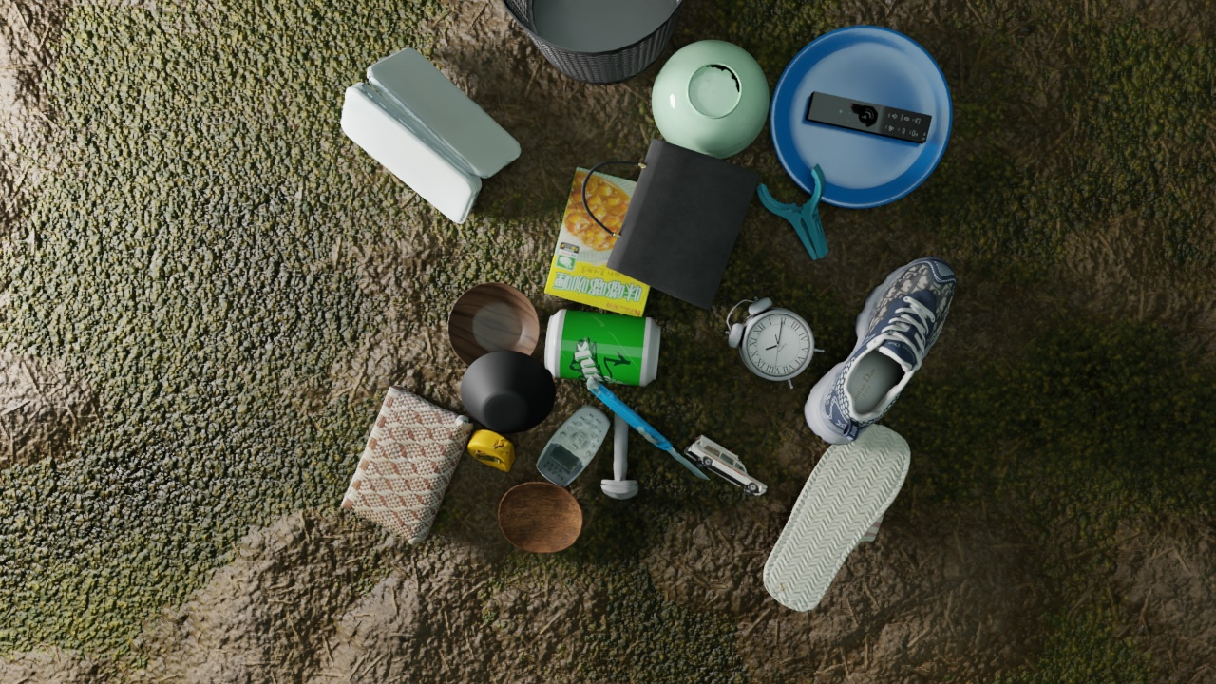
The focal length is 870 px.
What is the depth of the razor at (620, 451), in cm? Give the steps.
Edges: (619, 416), (619, 499)
Actual span across the line of sight ≈ 10.8 cm
Span in pixels = 499 − 416 = 83 px
Depth = focal length × actual span ÷ span in pixels = 870 × 10.8 ÷ 83 = 113.2 cm
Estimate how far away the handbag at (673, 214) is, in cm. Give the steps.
Edges: (707, 156), (656, 289)
Actual span across the line of sight ≈ 17.5 cm
Span in pixels = √((707 − 656)² + (289 − 156)²) = 142 px
Depth = focal length × actual span ÷ span in pixels = 870 × 17.5 ÷ 142 = 107.2 cm
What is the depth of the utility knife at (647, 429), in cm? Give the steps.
Edges: (587, 380), (703, 480)
Actual span across the line of sight ≈ 19.6 cm
Span in pixels = √((703 − 587)² + (480 − 380)²) = 153 px
Depth = focal length × actual span ÷ span in pixels = 870 × 19.6 ÷ 153 = 111.5 cm
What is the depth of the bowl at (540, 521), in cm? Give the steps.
Edges: (497, 516), (582, 516)
Actual span across the line of sight ≈ 11.3 cm
Span in pixels = 582 − 497 = 85 px
Depth = focal length × actual span ÷ span in pixels = 870 × 11.3 ÷ 85 = 115.7 cm
